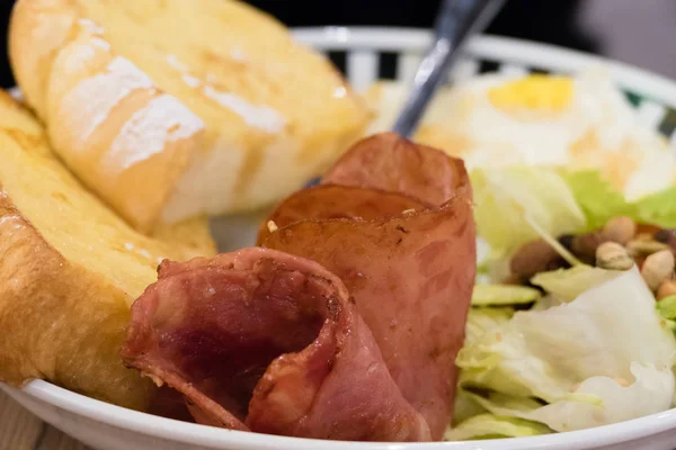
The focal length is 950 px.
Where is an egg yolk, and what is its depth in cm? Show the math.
Location: (533, 93)
Edges: (488, 98), (572, 89)
Span in the image = √((572 - 488)² + (98 - 89)²) = 84 px
True span ≈ 3.6 cm
Depth = focal length × true span / span in the image = 950 × 3.6 / 84 = 40.7 cm
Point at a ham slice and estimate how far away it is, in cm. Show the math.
Location: (396, 255)
Edges: (355, 145), (447, 422)
Span in the image = √((447 - 355)² + (422 - 145)²) = 292 px
True span ≈ 7.4 cm
Depth = focal length × true span / span in the image = 950 × 7.4 / 292 = 24.1 cm
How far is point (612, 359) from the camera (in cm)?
25.1
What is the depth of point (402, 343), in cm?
23.5
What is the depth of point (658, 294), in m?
0.262
